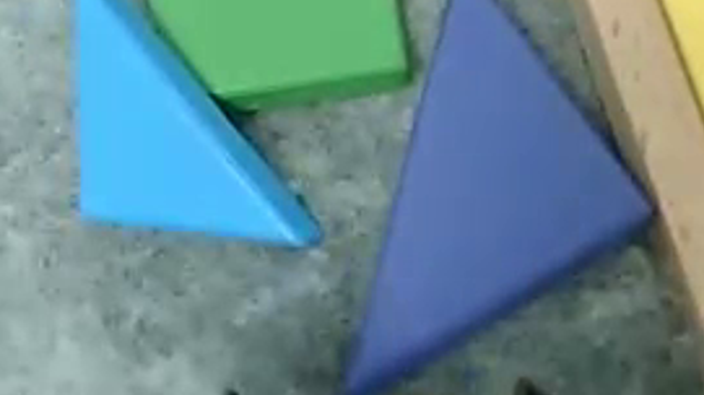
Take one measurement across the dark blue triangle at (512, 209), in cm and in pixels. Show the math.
True span ≈ 3.1 cm
Edge pixels: (401, 179), (627, 240)
Span in pixels = √((627 − 401)² + (240 − 179)²) = 234 px
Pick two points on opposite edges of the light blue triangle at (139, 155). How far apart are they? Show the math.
True span ≈ 2.4 cm
Edge pixels: (78, 206), (210, 96)
Span in pixels = √((210 − 78)² + (206 − 96)²) = 172 px
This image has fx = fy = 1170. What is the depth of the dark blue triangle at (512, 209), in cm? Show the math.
Distance = focal length × true span ÷ span in pixels = 1170 × 3.1 ÷ 234 = 15.5 cm
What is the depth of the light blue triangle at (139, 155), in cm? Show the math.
Distance = focal length × true span ÷ span in pixels = 1170 × 2.4 ÷ 172 = 16.3 cm
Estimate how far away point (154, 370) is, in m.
0.16
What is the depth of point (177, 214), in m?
0.16
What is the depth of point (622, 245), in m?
0.16
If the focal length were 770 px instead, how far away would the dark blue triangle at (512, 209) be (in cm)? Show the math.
Distance = focal length × true span ÷ span in pixels = 770 × 3.1 ÷ 234 = 10.2 cm
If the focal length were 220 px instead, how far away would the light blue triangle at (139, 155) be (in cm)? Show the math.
Distance = focal length × true span ÷ span in pixels = 220 × 2.4 ÷ 172 = 3.1 cm
